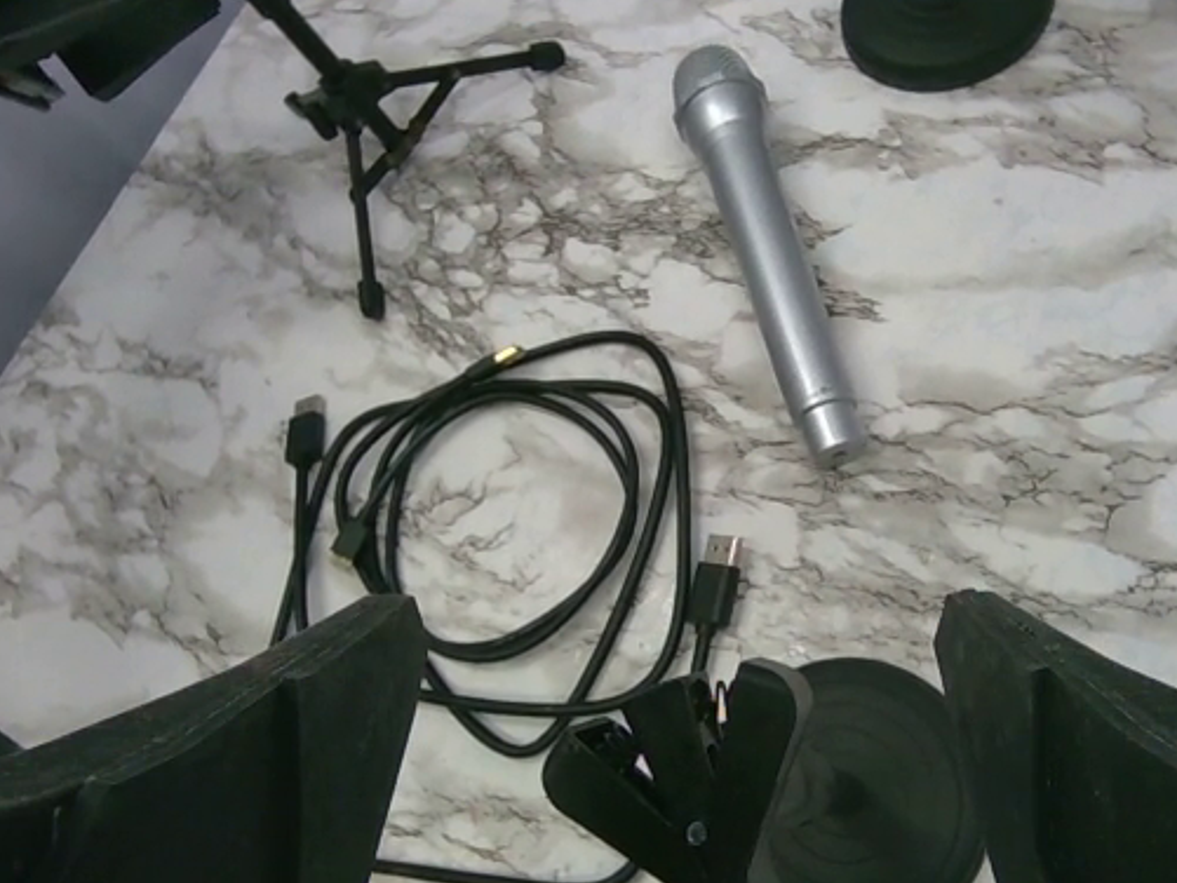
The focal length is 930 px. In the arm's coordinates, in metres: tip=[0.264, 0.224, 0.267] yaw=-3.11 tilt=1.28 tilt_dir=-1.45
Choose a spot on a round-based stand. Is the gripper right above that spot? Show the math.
Round-based stand: at (875, 844)
Where the gripper would land: (870, 773)
Error right in the image ≈ -0.001 m
Error up in the image ≈ -0.026 m
Image right, in the arm's axes = (cos(yaw), sin(yaw)) = (cos(-3.11), sin(-3.11)) = (-1.000, -0.032)
Image up, in the arm's axes = (-sin(yaw), cos(yaw)) = (0.032, -1.000)
Move = error right × image right + error up × image up = -0.001 × (-1.000, -0.032) + (-0.026) × (0.032, -1.000) = (0.000, 0.026) m
Target = tip + move = (0.264, 0.224) + (0.000, 0.026) = (0.264, 0.250) m
Length of the move = √(0.000² + 0.026²) = 0.026 m
Lined up (within 0.02 m)? 0.026 ≥ 0.02, so no
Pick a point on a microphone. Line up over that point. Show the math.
Microphone: at (717, 92)
Where the gripper would land: (870, 773)
Error right in the image ≈ -0.047 m
Error up in the image ≈ 0.324 m
Image right, in the arm's axes = (cos(yaw), sin(yaw)) = (cos(-3.11), sin(-3.11)) = (-1.000, -0.032)
Image up, in the arm's axes = (-sin(yaw), cos(yaw)) = (0.032, -1.000)
Move = error right × image right + error up × image up = -0.047 × (-1.000, -0.032) + 0.324 × (0.032, -1.000) = (0.057, -0.322) m
Target = tip + move = (0.264, 0.224) + (0.057, -0.322) = (0.321, -0.098) m
Length of the move = √(0.057² + (-0.322)²) = 0.327 m
Lined up already (within 0.02 m)? 0.327 ≥ 0.02, so no
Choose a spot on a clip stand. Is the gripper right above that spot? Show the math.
Clip stand: at (947, 3)
Where the gripper would land: (870, 773)
Error right in the image ≈ 0.069 m
Error up in the image ≈ 0.377 m
Image right, in the arm's axes = (cos(yaw), sin(yaw)) = (cos(-3.11), sin(-3.11)) = (-1.000, -0.032)
Image up, in the arm's axes = (-sin(yaw), cos(yaw)) = (0.032, -1.000)
Move = error right × image right + error up × image up = 0.069 × (-1.000, -0.032) + 0.377 × (0.032, -1.000) = (-0.057, -0.379) m
Target = tip + move = (0.264, 0.224) + (-0.057, -0.379) = (0.207, -0.155) m
Length of the move = √((-0.057)² + (-0.379)²) = 0.383 m
Lined up (within 0.02 m)? 0.383 ≥ 0.02, so no
